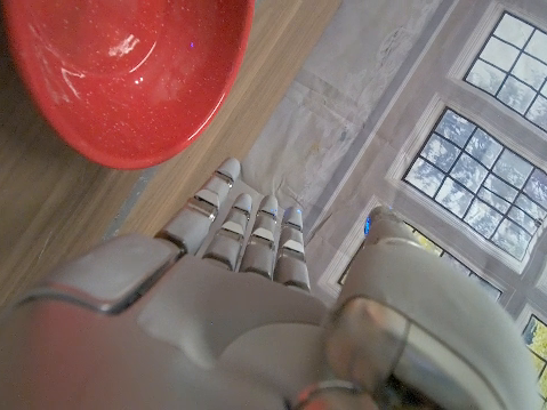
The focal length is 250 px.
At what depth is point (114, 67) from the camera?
18.6cm

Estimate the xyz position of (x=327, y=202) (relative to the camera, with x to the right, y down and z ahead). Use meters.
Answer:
(0.110, -0.003, 0.521)

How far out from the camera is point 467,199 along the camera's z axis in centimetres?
50.6

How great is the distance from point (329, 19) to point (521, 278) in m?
0.63

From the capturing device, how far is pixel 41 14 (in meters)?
0.14

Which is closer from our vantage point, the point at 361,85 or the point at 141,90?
the point at 141,90

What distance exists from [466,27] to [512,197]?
0.34m

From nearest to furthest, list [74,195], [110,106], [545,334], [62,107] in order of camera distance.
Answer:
1. [62,107]
2. [110,106]
3. [74,195]
4. [545,334]

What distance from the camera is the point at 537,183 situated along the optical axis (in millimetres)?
507

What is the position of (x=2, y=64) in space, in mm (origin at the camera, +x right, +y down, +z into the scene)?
(-140, -67, 133)

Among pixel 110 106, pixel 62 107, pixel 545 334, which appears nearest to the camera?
pixel 62 107

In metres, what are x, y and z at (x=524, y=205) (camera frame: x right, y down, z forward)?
(0.497, 0.001, 0.503)

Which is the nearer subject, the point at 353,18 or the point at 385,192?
the point at 385,192

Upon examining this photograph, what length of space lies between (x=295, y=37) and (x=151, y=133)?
364mm

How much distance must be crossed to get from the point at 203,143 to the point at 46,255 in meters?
0.21

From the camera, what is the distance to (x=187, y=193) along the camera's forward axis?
39.8cm

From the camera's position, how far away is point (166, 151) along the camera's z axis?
20.0 cm

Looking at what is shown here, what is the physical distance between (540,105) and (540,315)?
15.22 inches

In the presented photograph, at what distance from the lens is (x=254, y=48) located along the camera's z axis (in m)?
0.35

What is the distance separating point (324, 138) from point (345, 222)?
0.553ft

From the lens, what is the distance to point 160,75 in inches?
8.31

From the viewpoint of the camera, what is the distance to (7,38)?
130 mm
